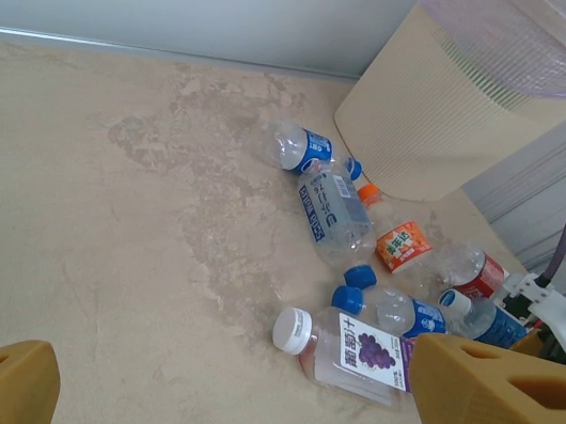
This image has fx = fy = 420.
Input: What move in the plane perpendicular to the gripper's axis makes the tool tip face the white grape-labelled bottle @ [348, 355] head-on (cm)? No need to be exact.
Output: right by 11 cm / down by 21 cm
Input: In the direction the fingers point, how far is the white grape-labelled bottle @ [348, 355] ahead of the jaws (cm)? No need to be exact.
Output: 20 cm
